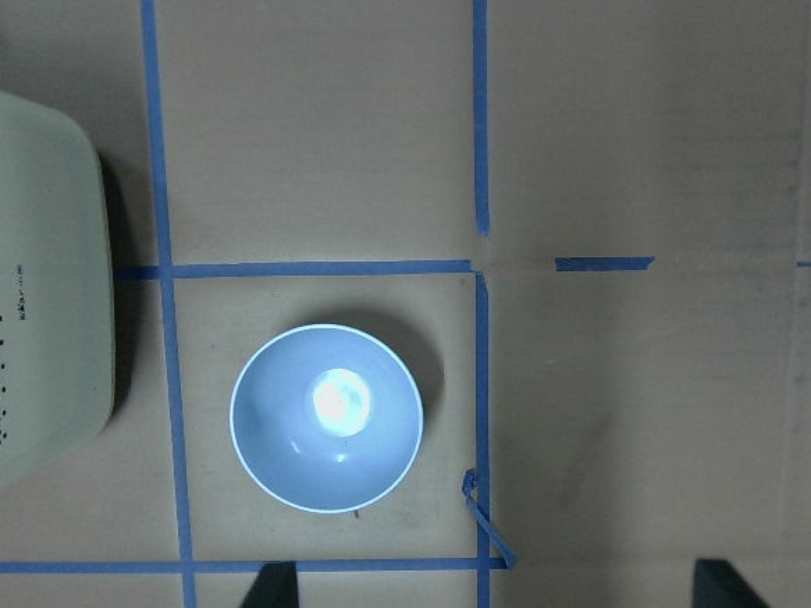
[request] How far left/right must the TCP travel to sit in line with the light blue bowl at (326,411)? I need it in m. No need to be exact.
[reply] Left 0.11 m
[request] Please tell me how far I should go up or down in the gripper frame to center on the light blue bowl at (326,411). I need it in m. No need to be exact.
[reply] Down 0.04 m
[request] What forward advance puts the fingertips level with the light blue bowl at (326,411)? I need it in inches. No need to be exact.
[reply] Around 13 in
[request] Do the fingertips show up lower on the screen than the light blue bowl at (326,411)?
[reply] Yes
